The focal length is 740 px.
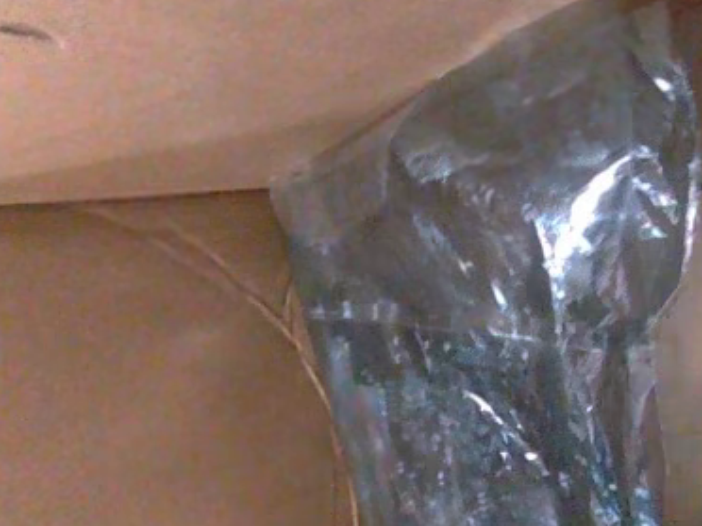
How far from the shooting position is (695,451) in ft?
0.654

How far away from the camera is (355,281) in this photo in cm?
24.7

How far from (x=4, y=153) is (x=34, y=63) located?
0.052 m

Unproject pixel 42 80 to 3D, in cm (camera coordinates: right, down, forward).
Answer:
(-6.1, -3.7, 15.7)

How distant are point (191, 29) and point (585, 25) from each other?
9.3 cm

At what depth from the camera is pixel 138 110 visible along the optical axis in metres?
0.183

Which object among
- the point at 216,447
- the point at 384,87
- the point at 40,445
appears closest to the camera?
the point at 384,87

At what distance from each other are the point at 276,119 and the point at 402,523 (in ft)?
0.461

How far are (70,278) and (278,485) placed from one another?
0.101 meters

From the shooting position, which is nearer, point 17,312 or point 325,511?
point 17,312

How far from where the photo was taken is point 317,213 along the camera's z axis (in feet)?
0.846

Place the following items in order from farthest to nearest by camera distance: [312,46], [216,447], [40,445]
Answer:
[216,447]
[40,445]
[312,46]

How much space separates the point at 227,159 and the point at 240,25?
3.57 inches

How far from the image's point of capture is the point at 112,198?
0.255 meters

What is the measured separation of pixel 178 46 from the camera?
154mm

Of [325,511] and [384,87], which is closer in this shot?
[384,87]

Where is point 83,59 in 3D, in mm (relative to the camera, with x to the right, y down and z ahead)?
(-52, -40, 152)

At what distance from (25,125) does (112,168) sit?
45 mm

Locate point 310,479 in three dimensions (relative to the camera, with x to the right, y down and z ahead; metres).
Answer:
(-0.015, 0.081, 0.280)

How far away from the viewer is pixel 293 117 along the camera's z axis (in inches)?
8.35

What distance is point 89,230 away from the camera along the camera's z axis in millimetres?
249

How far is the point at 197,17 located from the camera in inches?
5.67

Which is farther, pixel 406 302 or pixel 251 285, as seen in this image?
pixel 251 285
